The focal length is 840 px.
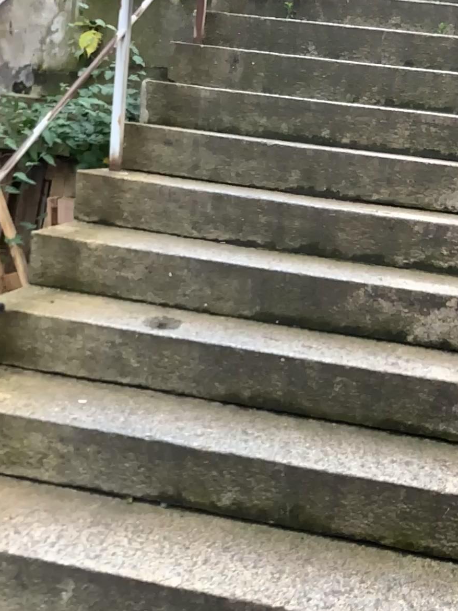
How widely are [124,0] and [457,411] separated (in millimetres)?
2108

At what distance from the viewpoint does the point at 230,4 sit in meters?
4.11

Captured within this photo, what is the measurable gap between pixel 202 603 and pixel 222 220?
4.76ft

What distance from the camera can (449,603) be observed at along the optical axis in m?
1.68

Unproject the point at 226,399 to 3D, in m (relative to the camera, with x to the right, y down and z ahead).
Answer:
(-0.01, 0.25, 2.24)

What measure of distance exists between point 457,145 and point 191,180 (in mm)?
1007

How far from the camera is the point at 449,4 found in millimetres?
4076

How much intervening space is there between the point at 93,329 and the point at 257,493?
2.21ft

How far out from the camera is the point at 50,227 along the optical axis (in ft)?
8.88

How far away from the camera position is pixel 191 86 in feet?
11.3

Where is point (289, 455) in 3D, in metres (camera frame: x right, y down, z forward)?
(0.14, 0.35, 1.96)

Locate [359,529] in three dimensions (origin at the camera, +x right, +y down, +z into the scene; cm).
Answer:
(30, 51, 189)

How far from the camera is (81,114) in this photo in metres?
3.86

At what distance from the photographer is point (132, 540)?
182cm

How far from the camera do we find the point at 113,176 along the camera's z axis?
2.99 meters

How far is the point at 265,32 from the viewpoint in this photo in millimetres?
3880

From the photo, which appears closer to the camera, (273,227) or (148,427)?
(148,427)

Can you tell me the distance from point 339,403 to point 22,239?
1.17 metres

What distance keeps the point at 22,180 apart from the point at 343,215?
71.8 inches
